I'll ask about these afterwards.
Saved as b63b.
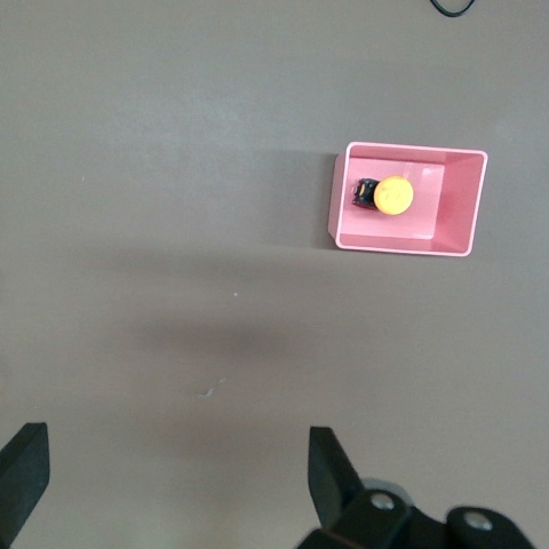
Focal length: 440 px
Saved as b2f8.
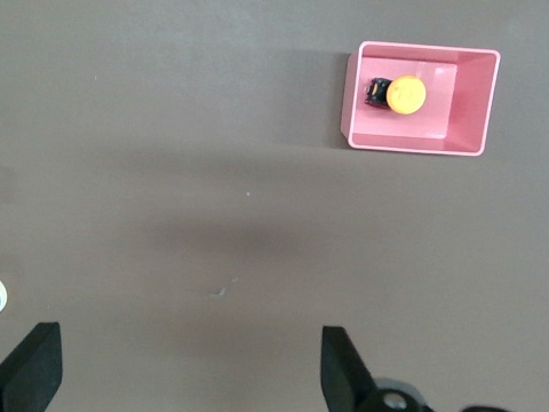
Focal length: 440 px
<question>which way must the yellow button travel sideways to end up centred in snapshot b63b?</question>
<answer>Left.</answer>
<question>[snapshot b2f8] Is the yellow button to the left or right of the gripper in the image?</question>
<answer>Right.</answer>
